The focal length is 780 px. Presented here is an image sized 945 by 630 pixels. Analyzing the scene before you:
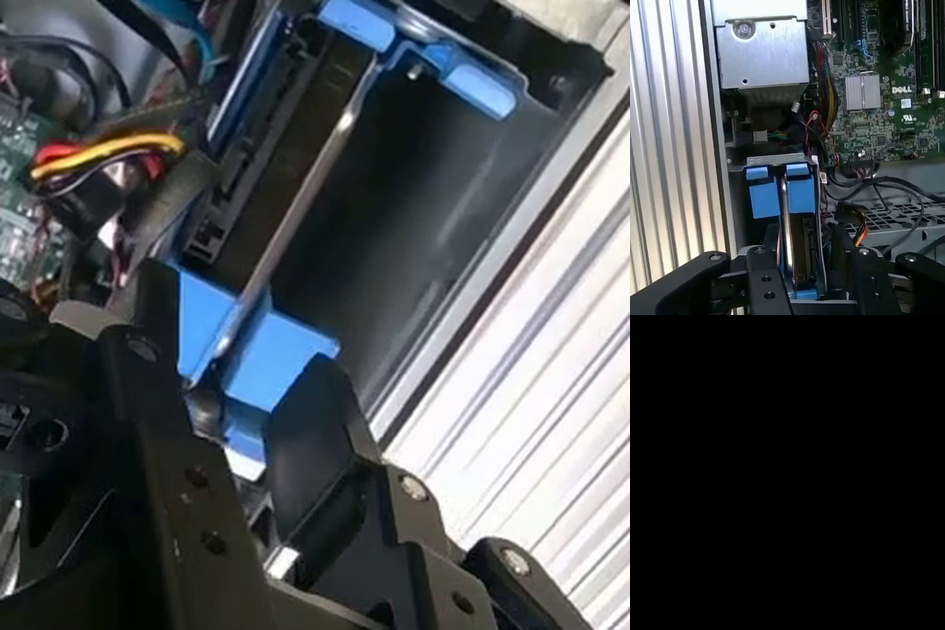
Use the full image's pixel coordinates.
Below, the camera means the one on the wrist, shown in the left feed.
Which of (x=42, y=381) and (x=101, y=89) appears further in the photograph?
(x=101, y=89)

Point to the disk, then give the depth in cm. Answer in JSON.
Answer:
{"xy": [260, 343], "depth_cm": 20.2}

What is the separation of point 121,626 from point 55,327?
48 millimetres

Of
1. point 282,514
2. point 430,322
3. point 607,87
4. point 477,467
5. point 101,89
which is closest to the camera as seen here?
point 282,514

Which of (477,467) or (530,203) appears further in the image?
(477,467)

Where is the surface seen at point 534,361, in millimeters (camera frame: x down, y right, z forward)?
(24, 106, 399)

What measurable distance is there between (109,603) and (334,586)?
0.153ft

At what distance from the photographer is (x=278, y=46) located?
179 millimetres

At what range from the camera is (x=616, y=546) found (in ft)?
1.481

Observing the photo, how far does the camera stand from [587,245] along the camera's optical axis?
379 millimetres

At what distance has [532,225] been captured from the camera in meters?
0.187

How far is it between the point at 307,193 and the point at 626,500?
12.77 inches

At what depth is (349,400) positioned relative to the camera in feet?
0.469

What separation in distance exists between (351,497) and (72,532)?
0.148 ft

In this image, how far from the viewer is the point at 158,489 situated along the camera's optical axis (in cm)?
8.1

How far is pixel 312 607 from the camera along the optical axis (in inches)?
3.45

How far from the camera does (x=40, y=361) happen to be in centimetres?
10.1

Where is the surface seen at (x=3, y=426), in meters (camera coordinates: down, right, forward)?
(0.014, -0.040, 0.095)
